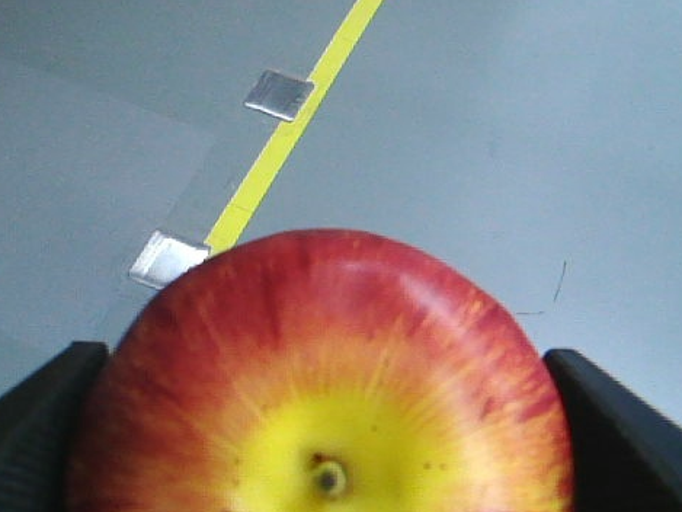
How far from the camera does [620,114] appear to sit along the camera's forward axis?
4.755ft

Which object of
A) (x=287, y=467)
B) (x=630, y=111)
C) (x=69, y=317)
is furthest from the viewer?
(x=630, y=111)

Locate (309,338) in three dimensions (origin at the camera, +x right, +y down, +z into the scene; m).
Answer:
(-0.005, 0.012, 0.103)

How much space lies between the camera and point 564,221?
1336mm

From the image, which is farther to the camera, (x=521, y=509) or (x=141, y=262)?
(x=141, y=262)

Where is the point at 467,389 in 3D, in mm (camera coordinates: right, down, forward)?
(18, 19, 104)

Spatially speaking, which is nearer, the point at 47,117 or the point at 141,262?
the point at 141,262

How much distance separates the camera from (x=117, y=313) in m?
1.28

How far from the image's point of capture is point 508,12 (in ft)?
5.24

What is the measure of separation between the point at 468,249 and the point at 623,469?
123.1 cm

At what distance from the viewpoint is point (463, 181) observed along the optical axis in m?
1.39

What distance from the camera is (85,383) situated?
0.11m

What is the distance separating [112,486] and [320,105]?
143.1 centimetres

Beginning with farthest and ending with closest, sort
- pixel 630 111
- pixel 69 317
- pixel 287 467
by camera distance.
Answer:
pixel 630 111
pixel 69 317
pixel 287 467

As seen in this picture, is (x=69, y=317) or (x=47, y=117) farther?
(x=47, y=117)

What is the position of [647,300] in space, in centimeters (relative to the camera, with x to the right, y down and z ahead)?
(52.6, 7.5, 125.7)

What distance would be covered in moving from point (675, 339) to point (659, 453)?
4.101 feet

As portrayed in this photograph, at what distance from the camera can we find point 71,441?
0.344 ft

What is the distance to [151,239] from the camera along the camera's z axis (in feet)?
4.42

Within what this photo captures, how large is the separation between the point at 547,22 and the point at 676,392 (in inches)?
33.00

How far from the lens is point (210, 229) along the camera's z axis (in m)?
1.35

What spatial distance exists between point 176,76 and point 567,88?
83.0 centimetres

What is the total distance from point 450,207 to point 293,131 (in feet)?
1.18
